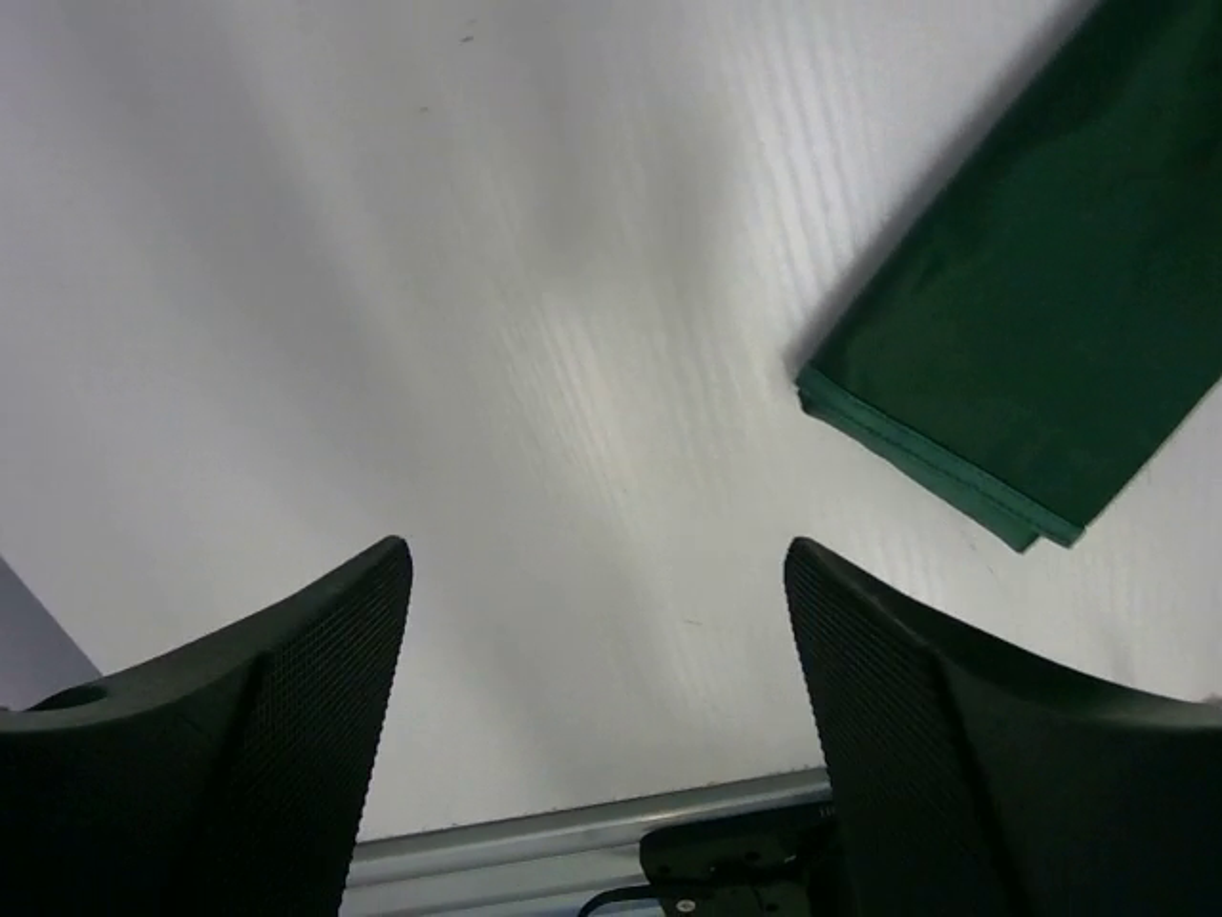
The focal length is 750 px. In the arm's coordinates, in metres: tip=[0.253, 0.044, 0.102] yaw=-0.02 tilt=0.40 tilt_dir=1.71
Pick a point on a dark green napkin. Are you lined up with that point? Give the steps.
Dark green napkin: at (1033, 339)
Going straight down, the gripper lands at: (617, 383)
Error right in the image ≈ 0.111 m
Error up in the image ≈ 0.024 m
Image right, in the arm's axes = (cos(yaw), sin(yaw)) = (cos(-0.02), sin(-0.02)) = (1.000, -0.020)
Image up, in the arm's axes = (-sin(yaw), cos(yaw)) = (0.020, 1.000)
Move = error right · image right + error up · image up = 0.111 · (1.000, -0.020) + 0.024 · (0.020, 1.000) = (0.111, 0.022) m
Target = tip + move = (0.253, 0.044) + (0.111, 0.022) = (0.364, 0.066) m
Length of the move = √(0.111² + 0.022²) = 0.113 m
Lined up (within 0.02 m)? 0.113 ≥ 0.02, so no
